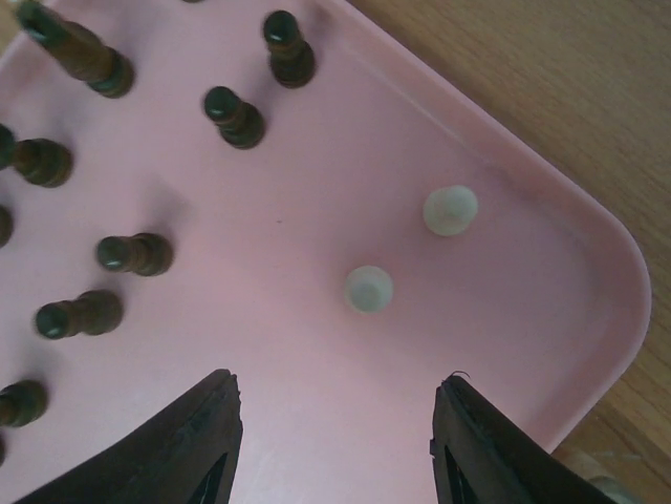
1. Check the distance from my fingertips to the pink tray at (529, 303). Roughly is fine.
approximately 8 centimetres
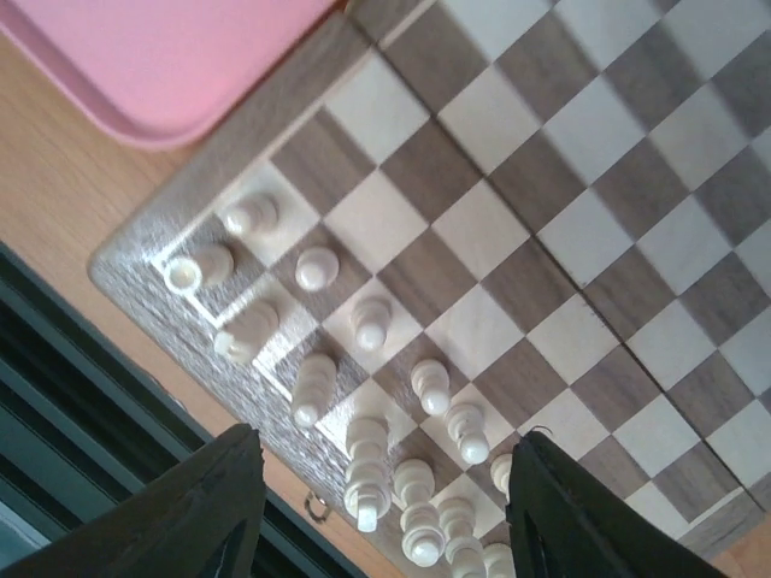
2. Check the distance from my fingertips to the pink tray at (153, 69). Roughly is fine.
approximately 19 centimetres
